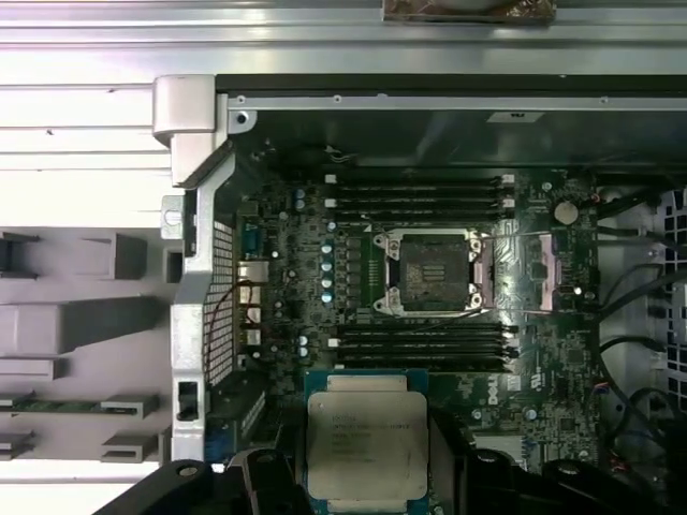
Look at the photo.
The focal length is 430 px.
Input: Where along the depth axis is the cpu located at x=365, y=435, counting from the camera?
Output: 15.2 centimeters.
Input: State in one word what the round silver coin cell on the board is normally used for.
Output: Power
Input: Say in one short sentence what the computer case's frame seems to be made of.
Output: The frame seems to be made of metal.
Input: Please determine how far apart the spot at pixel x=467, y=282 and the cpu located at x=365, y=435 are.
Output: 23.7 centimeters.
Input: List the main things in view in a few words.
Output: CPU, gripper, motherboard, CPU socket, memory slots, cables, metal case
